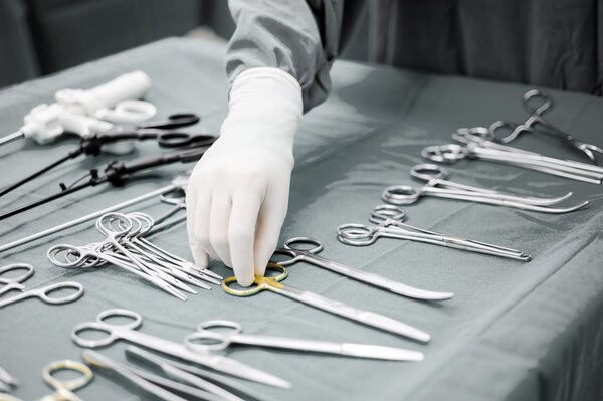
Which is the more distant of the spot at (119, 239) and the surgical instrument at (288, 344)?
That would be the spot at (119, 239).

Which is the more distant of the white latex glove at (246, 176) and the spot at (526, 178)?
That would be the spot at (526, 178).

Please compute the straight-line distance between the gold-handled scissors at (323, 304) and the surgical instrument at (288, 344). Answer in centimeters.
Around 6.5 centimeters, point to point.

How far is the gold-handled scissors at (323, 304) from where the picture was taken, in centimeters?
Estimated at 90.0 centimeters.

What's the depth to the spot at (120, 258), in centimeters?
Somewhere near 98.1 centimeters.

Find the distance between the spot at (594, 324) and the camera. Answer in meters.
0.891 meters, roughly.

